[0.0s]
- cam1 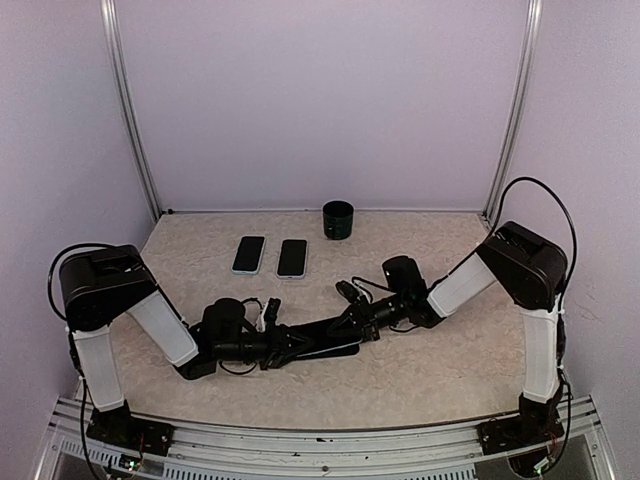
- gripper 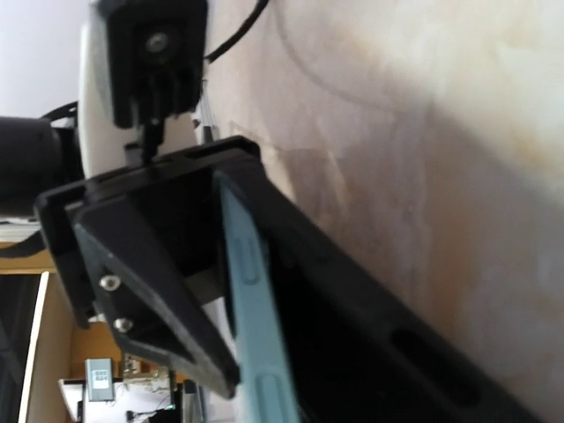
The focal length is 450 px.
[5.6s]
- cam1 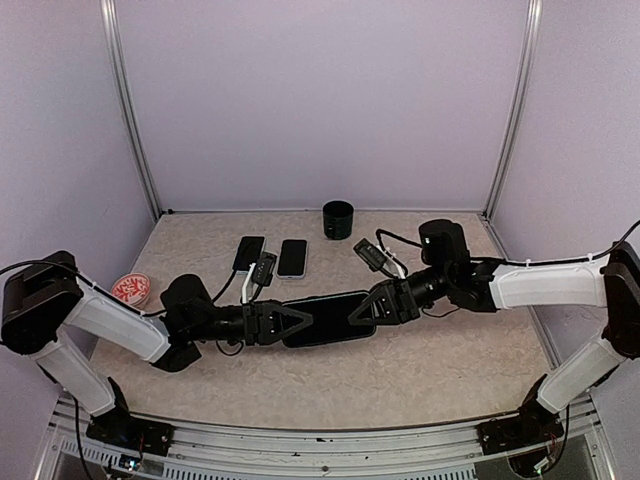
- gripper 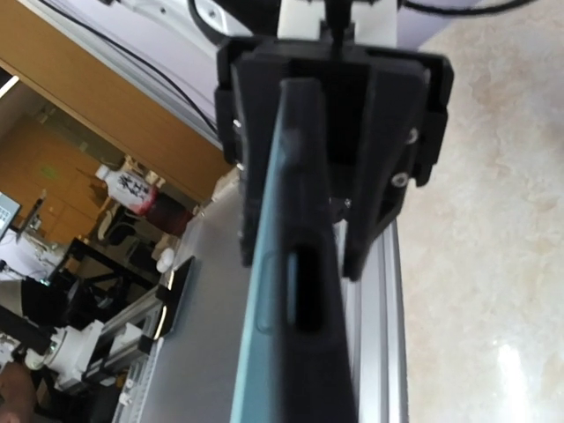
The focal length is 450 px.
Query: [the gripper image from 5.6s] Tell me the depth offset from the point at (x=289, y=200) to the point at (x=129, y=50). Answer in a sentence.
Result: The point at (x=129, y=50) sits deeper in the scene than the point at (x=289, y=200), by 657 millimeters.
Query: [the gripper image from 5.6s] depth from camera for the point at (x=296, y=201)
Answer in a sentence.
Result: Relative to the camera, the point at (x=296, y=201) sits at a depth of 72 millimeters.
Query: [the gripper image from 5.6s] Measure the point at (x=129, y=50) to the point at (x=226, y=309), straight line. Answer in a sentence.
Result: The point at (x=129, y=50) and the point at (x=226, y=309) are 467 millimeters apart.
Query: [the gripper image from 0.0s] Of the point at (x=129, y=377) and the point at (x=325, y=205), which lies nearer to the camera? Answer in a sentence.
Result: Comparing the point at (x=129, y=377) and the point at (x=325, y=205), the smaller distance from the camera belongs to the point at (x=325, y=205).
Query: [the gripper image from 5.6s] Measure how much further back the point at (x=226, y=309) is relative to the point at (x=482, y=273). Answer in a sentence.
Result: The extra depth of the point at (x=226, y=309) over the point at (x=482, y=273) is 296 millimeters.
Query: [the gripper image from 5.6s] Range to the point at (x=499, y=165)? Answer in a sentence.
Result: Looking through the camera, the point at (x=499, y=165) is about 376 millimeters away.
